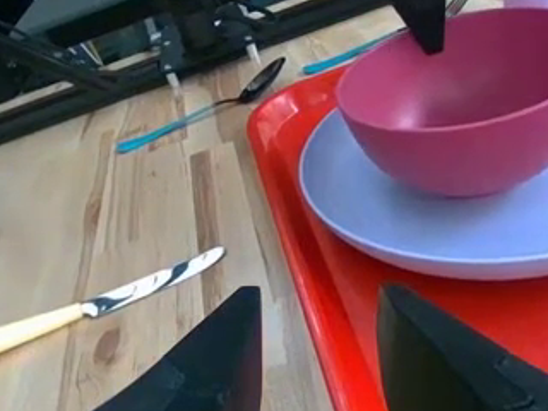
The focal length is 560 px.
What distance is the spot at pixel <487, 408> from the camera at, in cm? 6.0 cm
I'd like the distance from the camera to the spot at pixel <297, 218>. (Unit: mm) 387 mm
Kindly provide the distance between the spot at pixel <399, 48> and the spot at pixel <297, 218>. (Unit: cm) 13.6 cm
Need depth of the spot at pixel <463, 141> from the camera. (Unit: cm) 27.9 cm
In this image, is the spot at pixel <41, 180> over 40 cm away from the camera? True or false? True
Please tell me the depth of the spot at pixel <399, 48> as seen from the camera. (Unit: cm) 38.5 cm
